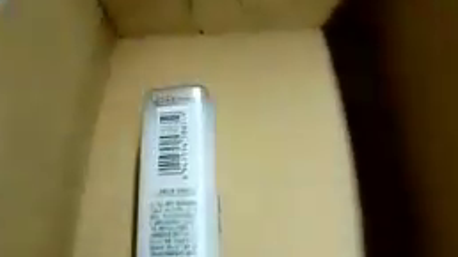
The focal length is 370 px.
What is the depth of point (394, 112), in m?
0.148
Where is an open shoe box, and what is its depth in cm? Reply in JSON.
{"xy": [6, 171], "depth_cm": 11.7}
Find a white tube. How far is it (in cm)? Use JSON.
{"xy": [176, 227], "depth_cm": 12.7}
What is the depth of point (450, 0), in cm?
9.1
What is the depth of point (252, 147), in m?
0.162
